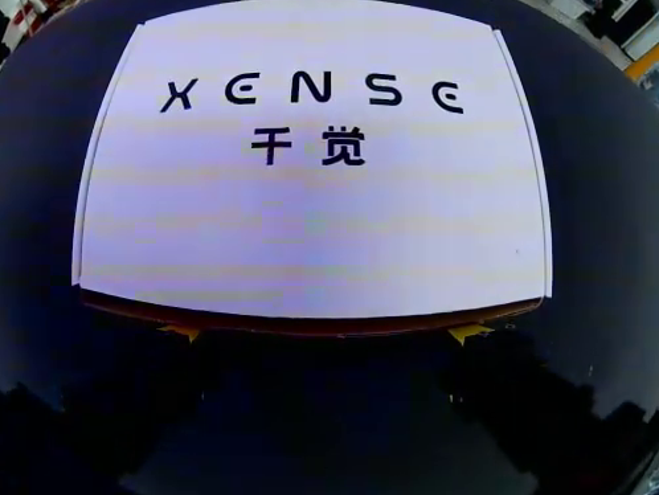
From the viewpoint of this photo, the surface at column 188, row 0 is 0.133 meters away.
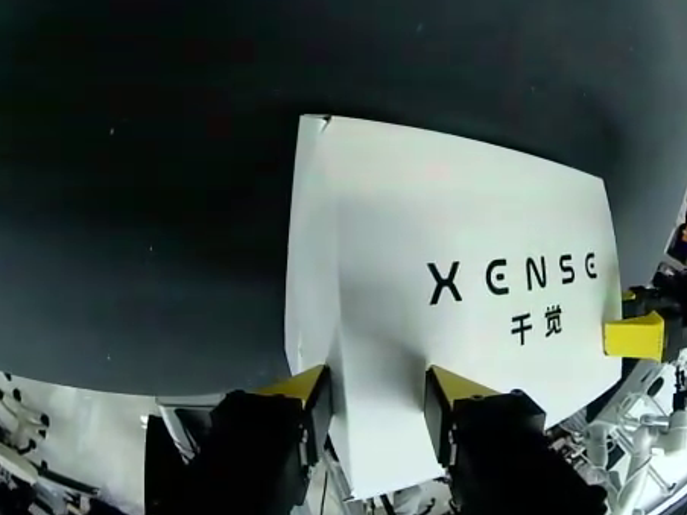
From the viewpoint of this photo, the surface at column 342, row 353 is 0.097 meters away.
